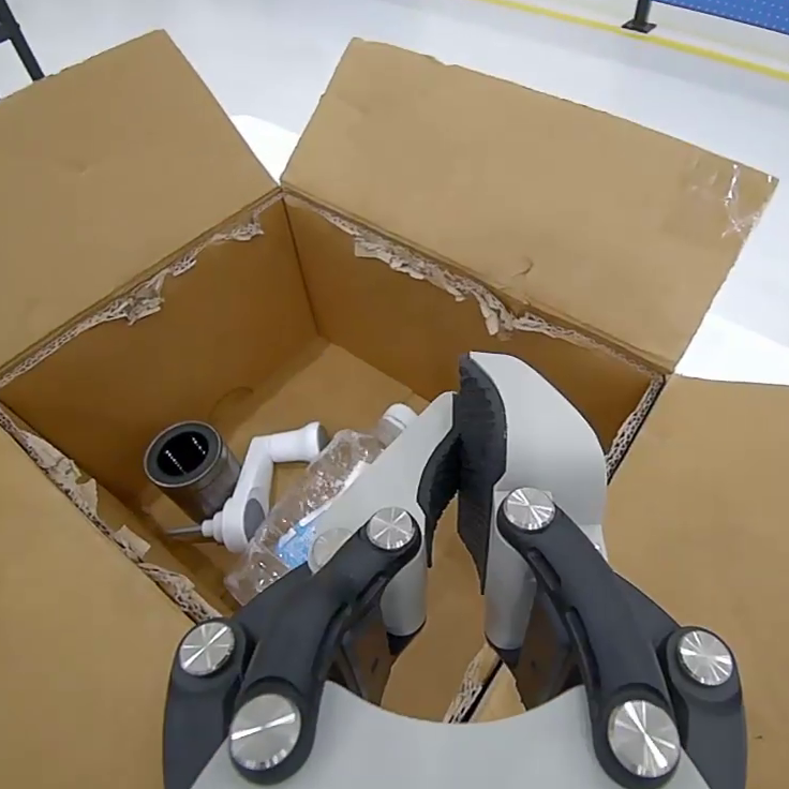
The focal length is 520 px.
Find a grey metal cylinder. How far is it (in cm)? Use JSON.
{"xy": [188, 458], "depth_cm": 36.4}
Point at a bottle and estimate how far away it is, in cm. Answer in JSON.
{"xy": [278, 545], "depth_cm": 33.9}
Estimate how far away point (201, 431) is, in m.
0.35
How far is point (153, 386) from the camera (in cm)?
36.5
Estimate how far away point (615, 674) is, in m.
0.06
